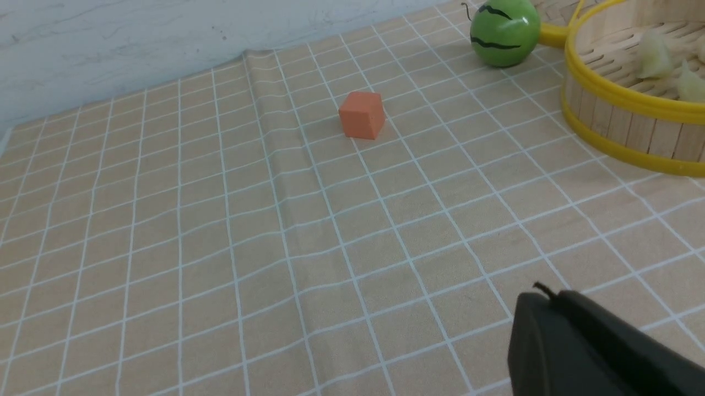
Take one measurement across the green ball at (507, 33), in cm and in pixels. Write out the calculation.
Real span ≈ 7.3 cm
Edges: (470, 33), (539, 33)
Span in pixels = 539 − 470 = 69 px
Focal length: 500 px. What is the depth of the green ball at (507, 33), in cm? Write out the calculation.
Depth = focal length × real span ÷ span in pixels = 500 × 7.3 ÷ 69 = 52.9 cm
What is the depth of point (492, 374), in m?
0.322
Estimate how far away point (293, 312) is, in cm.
38.7
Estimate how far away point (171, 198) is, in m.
0.523
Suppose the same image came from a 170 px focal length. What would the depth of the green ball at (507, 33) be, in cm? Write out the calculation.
Depth = focal length × real span ÷ span in pixels = 170 × 7.3 ÷ 69 = 18.0 cm
